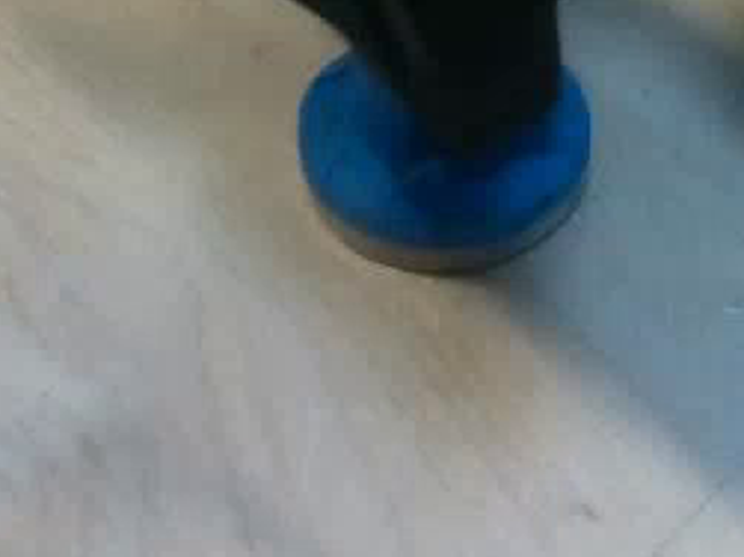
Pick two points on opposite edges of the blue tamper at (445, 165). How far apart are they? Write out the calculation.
Real span ≈ 4.8 cm
Endpoints: (301, 157), (585, 174)
Apparent span = √((585 − 301)² + (174 − 157)²) = 285 px
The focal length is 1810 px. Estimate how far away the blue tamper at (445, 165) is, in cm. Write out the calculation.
Distance = focal length × real span ÷ apparent span = 1810 × 4.8 ÷ 285 = 30.5 cm
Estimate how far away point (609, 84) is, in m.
0.33
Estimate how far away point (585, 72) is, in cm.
33.5
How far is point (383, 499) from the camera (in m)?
0.27
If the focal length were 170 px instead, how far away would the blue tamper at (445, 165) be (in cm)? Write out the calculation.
Distance = focal length × real span ÷ apparent span = 170 × 4.8 ÷ 285 = 2.9 cm
